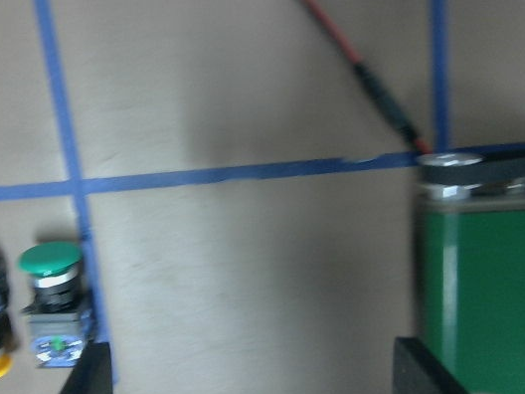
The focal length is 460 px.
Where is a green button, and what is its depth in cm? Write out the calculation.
Position in the image: (47, 260)
Edges: (19, 264), (81, 254)
Size in the image = √((81 − 19)² + (264 − 254)²) = 63 px
True size ≈ 3.7 cm
Depth = focal length × true size ÷ size in the image = 460 × 3.7 ÷ 63 = 27.0 cm
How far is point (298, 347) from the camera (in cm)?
30.6
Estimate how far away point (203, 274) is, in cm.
29.7
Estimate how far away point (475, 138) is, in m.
0.28
